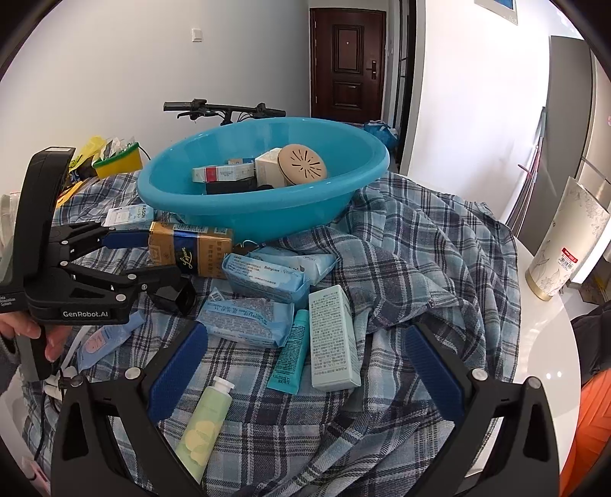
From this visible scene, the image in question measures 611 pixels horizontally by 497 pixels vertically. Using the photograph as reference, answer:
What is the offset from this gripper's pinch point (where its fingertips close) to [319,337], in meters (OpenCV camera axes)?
(0.010, 0.023, 0.034)

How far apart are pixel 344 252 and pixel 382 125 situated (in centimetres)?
262.5

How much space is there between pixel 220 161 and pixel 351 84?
386.6 cm

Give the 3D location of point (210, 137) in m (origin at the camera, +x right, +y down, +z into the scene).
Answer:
(-0.177, -0.225, 0.380)

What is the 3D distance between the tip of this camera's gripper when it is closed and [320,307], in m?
0.05

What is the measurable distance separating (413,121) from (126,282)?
1.63 metres

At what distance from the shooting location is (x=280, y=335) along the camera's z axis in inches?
7.12

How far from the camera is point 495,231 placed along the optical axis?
29.6 centimetres

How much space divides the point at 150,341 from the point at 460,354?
0.28 metres

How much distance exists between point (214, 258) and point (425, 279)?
0.20 metres

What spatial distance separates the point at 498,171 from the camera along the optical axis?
44.47 inches

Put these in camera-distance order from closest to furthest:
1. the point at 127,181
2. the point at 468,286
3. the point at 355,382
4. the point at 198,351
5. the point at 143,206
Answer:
the point at 198,351, the point at 355,382, the point at 468,286, the point at 143,206, the point at 127,181

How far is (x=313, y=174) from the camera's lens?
1.062ft

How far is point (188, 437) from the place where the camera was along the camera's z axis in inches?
4.45

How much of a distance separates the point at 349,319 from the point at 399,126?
2.67 metres

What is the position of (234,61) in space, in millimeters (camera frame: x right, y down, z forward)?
(-515, -1423, 1227)

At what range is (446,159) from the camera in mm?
1233

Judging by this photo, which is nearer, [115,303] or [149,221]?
[115,303]

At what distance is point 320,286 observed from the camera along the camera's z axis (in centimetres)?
21.3

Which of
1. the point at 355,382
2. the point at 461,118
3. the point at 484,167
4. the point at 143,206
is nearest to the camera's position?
the point at 355,382

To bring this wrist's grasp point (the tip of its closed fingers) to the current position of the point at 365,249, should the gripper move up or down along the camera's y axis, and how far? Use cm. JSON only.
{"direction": "up", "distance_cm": 4.2}

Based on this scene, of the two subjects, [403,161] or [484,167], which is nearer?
[484,167]

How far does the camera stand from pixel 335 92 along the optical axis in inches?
127.66

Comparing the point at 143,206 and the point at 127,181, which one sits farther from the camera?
the point at 127,181

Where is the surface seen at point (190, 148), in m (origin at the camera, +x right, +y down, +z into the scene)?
(-0.203, -0.190, 0.353)

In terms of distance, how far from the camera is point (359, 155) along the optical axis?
31.5 cm

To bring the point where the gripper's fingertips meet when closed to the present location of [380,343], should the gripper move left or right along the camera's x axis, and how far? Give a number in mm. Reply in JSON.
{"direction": "right", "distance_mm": 60}
